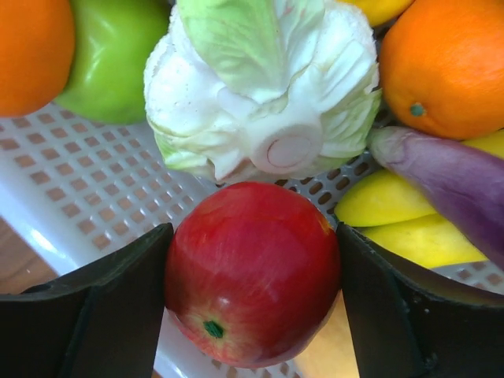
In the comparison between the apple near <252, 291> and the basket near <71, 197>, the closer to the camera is the apple.
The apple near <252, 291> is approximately 2.6in in width.
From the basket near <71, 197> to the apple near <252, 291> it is 4.1in.
